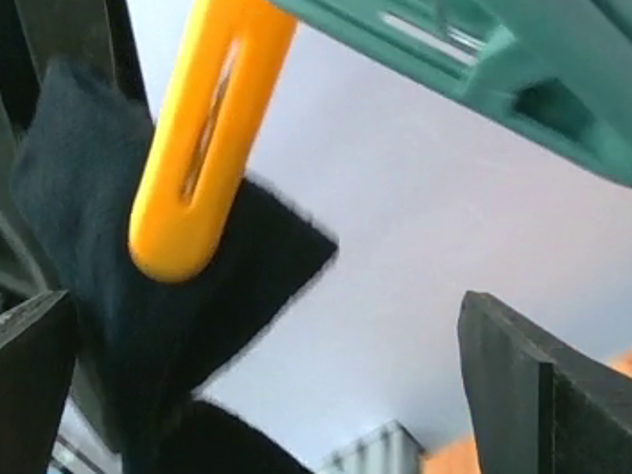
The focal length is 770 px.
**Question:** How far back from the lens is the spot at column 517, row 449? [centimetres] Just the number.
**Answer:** 11.4

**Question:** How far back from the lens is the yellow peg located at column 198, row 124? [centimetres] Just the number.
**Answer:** 11.3

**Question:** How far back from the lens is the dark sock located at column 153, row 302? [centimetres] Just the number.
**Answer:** 13.1

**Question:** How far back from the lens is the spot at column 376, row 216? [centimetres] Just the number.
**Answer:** 64.8

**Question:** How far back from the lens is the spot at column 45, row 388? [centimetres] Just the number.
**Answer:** 13.3

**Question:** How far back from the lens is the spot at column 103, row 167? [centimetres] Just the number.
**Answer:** 13.3

